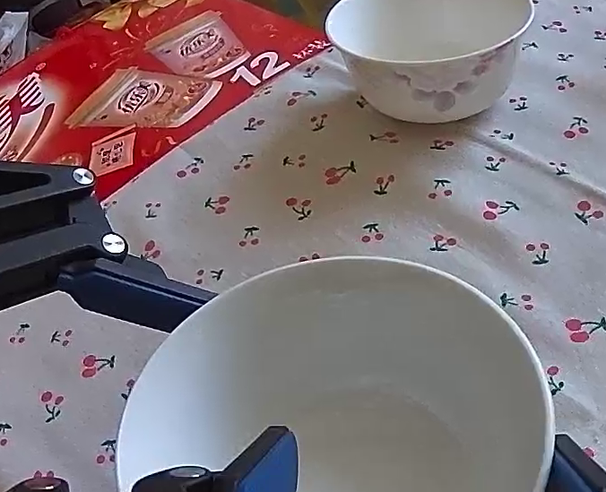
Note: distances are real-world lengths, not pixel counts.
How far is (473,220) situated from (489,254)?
0.02m

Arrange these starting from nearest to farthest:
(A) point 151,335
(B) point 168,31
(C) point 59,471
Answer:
(C) point 59,471 < (A) point 151,335 < (B) point 168,31

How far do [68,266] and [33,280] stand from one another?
0.01 meters

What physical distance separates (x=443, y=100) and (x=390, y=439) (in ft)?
0.66

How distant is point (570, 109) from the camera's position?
33.6cm

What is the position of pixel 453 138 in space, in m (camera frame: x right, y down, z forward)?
(0.076, -0.056, 0.336)

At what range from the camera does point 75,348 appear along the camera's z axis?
0.30m

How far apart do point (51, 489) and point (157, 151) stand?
1.221 feet

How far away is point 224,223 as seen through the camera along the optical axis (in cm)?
33.9

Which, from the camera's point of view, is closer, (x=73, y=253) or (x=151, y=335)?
(x=73, y=253)

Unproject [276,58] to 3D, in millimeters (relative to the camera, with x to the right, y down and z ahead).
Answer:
(-23, -141, 494)

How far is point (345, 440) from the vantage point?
171 millimetres

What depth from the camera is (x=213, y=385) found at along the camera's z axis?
17.2 cm

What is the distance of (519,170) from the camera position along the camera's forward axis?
0.31 m

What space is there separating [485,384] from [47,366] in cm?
22.4

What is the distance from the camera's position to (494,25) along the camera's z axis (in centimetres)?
34.7

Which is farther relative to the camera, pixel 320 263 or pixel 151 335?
pixel 151 335

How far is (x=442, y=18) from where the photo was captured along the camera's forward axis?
37.1cm

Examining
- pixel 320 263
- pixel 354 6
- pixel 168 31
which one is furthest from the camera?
pixel 168 31

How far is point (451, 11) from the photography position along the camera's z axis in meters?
0.37

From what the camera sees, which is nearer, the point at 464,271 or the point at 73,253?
the point at 73,253

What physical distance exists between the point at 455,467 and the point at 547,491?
0.04 metres

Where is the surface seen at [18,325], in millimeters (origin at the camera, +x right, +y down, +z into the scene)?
(-150, 39, 325)
